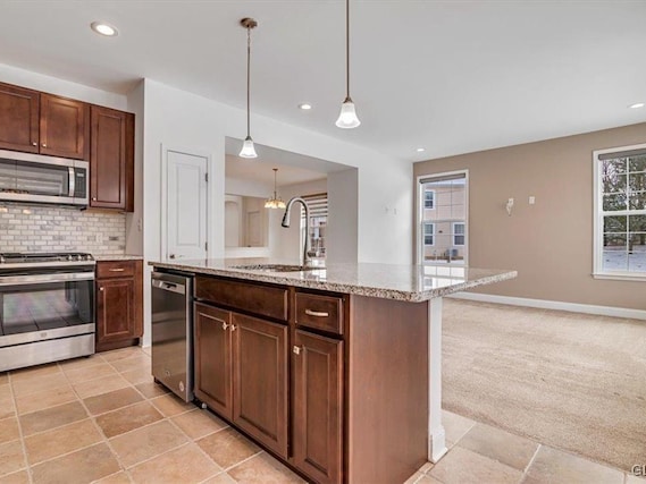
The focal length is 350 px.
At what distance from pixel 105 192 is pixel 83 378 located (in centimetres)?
173

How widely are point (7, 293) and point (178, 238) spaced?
1421 mm

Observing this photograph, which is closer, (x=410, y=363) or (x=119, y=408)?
(x=410, y=363)

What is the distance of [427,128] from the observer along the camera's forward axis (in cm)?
506

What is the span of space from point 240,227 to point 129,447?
9.51 meters

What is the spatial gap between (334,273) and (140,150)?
9.16 ft

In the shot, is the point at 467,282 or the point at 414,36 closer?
the point at 467,282

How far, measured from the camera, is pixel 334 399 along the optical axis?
1301mm

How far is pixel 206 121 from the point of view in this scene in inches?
152

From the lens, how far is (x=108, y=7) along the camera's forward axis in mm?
2325

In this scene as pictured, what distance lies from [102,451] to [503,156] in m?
6.45

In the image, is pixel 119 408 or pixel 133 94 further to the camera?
pixel 133 94

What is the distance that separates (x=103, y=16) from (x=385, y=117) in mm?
3200

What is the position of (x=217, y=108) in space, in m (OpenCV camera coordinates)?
(-1.21, -1.53, 3.96)

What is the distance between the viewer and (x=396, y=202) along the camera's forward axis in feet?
22.2

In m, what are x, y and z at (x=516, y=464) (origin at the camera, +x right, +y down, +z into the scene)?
(0.91, 1.05, 1.69)

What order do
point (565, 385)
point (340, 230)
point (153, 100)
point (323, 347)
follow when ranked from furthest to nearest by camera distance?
point (340, 230) > point (153, 100) > point (565, 385) > point (323, 347)

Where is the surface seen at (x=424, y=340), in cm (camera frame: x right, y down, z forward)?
(47, 46, 165)

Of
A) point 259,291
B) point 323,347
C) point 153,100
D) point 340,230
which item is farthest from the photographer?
point 340,230

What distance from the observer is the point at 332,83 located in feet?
11.7

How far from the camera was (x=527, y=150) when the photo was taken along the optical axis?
18.9 feet

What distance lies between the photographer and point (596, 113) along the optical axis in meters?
4.49

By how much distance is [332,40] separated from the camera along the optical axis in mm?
2808
